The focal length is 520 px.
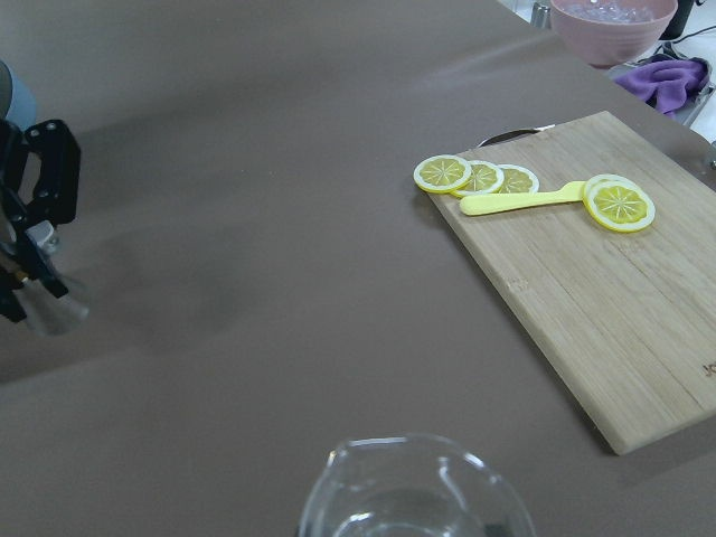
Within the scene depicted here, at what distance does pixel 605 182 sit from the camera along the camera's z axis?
47.9 centimetres

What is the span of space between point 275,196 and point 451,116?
24.2 centimetres

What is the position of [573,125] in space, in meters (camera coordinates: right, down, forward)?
(0.236, -0.156, 0.570)

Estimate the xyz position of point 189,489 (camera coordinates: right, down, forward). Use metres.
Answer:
(-0.114, 0.150, 0.348)

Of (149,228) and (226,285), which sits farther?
(149,228)

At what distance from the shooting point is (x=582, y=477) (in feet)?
1.10

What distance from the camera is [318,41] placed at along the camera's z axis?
2.624ft

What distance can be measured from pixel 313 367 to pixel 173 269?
18.0 centimetres

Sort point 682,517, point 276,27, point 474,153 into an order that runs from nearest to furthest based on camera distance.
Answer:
point 682,517 < point 474,153 < point 276,27

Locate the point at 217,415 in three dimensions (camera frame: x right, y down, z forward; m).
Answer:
(-0.105, 0.110, 0.384)

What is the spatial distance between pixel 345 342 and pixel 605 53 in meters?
0.71

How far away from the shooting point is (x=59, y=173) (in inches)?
11.67

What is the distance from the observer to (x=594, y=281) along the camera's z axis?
0.42m

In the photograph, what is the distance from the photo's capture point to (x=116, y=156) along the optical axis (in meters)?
0.63

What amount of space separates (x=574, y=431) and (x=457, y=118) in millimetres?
402

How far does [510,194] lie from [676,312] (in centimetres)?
17.0

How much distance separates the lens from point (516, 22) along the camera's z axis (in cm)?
79.4

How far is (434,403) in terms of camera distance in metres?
0.38

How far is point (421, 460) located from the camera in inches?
13.36

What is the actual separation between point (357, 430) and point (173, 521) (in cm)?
13.3

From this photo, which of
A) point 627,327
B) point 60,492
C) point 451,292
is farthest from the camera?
point 451,292

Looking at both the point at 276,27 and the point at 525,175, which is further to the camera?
the point at 276,27
